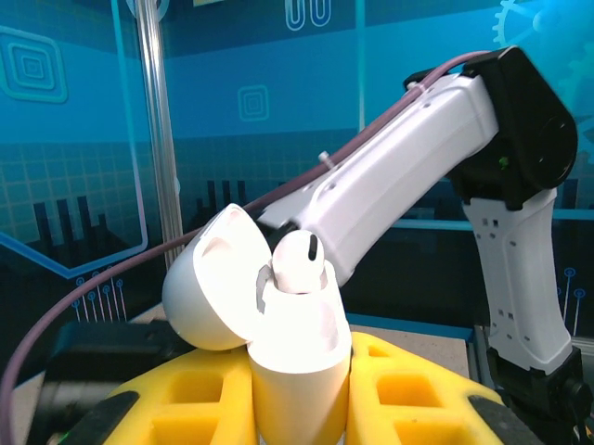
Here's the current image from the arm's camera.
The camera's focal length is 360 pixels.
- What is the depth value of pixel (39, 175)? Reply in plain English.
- The z-distance from the camera to pixel (39, 175) is 65.4 cm.
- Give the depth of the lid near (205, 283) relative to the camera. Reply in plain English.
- The distance between the lens and the lid near (205, 283) is 6.3 cm.
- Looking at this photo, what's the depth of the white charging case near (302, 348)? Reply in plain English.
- The range from the camera to the white charging case near (302, 348) is 6.9 cm.
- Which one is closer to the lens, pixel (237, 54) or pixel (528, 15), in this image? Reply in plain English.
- Of pixel (528, 15) and pixel (237, 54), the one nearer the lens is pixel (528, 15).
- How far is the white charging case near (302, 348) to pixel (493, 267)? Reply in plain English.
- The distance from the white charging case near (302, 348) to pixel (493, 267) is 33.8 cm.
